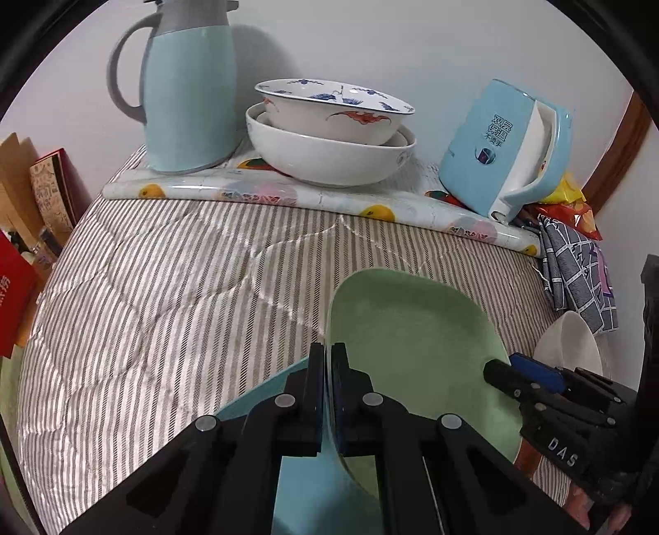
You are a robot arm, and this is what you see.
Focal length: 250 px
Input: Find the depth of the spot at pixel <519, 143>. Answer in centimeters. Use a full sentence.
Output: The distance from the camera to the spot at pixel <519, 143> is 20.4cm.
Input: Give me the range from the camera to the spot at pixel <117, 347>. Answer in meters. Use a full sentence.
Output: The distance from the camera to the spot at pixel <117, 347> is 0.145m.
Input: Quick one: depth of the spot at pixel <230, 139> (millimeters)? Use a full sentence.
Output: The z-distance from the camera to the spot at pixel <230, 139> is 267mm.
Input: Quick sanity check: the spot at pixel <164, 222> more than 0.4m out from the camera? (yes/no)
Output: no
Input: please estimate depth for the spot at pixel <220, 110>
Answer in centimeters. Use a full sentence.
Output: The distance from the camera to the spot at pixel <220, 110> is 22.1cm.
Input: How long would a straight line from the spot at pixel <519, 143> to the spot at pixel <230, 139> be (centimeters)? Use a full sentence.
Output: Measured point to point, the spot at pixel <519, 143> and the spot at pixel <230, 139> are 36.6cm apart.
